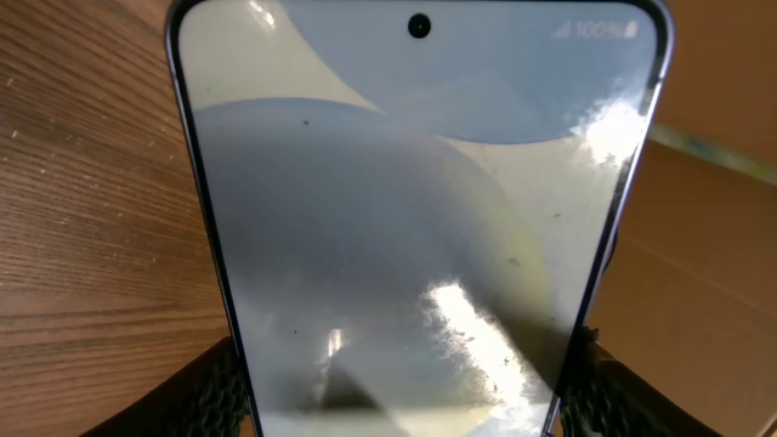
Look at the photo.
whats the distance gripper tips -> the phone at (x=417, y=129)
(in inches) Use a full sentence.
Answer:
The Euclidean distance from the gripper fingertips to the phone at (x=417, y=129) is 2.3 in.
